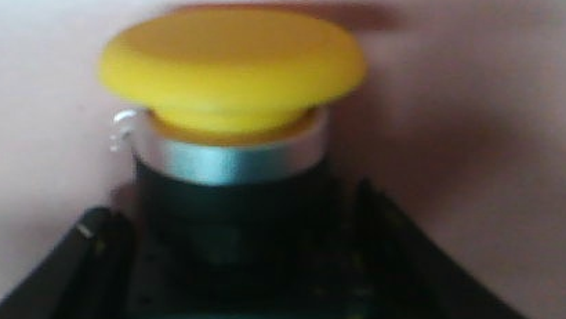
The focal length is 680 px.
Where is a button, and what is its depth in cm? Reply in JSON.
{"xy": [231, 98], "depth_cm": 9.1}
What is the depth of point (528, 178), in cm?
12.5
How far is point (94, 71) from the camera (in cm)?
12.5
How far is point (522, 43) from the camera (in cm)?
11.9
